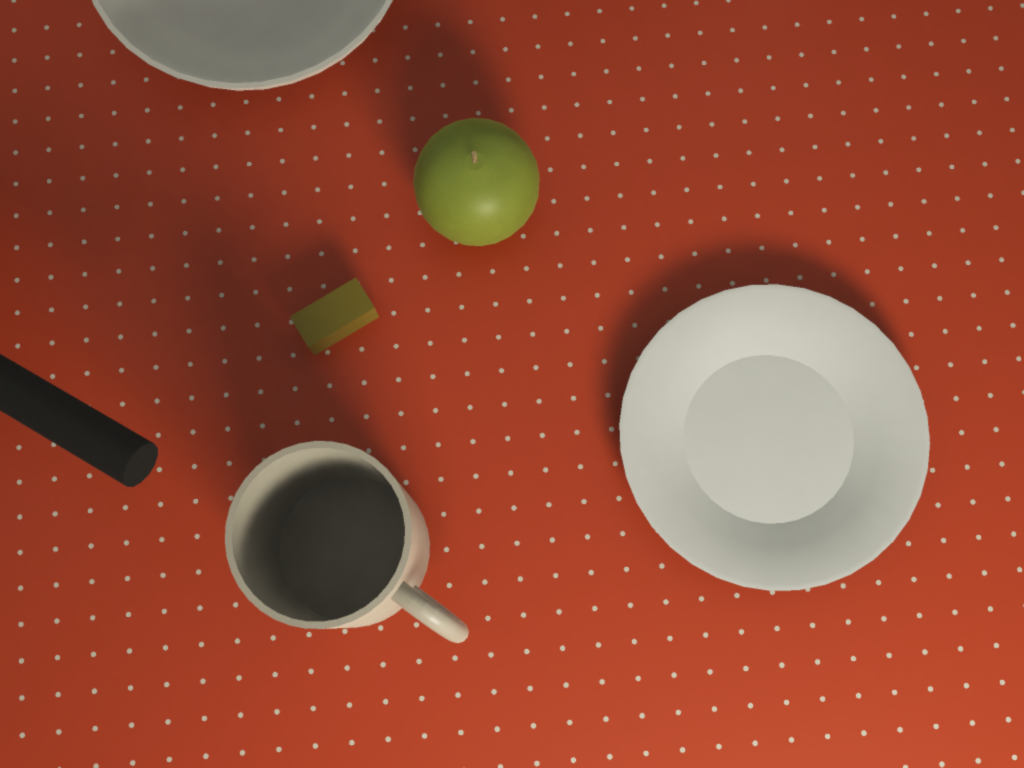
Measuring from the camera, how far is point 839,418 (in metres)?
0.646

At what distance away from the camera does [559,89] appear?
68.7cm

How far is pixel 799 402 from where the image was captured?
648 mm

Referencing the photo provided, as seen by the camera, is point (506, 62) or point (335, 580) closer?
point (335, 580)

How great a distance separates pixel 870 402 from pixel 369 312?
0.270m

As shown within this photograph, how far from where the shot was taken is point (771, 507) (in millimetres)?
637

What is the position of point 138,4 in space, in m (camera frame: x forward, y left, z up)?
(0.671, 0.207, 0.210)

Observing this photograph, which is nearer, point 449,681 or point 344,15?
point 449,681

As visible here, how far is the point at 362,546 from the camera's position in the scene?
0.634m

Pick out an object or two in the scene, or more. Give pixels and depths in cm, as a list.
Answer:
- mug (331, 542): 63.4 cm
- plate (774, 437): 64.4 cm

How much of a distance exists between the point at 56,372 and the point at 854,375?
16.90 inches

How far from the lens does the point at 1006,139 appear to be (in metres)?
0.681

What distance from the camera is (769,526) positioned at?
0.635 metres

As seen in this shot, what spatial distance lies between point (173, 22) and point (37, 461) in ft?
0.838

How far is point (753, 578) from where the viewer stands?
0.616 meters

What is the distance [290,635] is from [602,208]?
0.285m

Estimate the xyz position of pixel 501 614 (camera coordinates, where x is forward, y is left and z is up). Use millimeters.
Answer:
(631, 5, -120)

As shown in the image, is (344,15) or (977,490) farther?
(344,15)
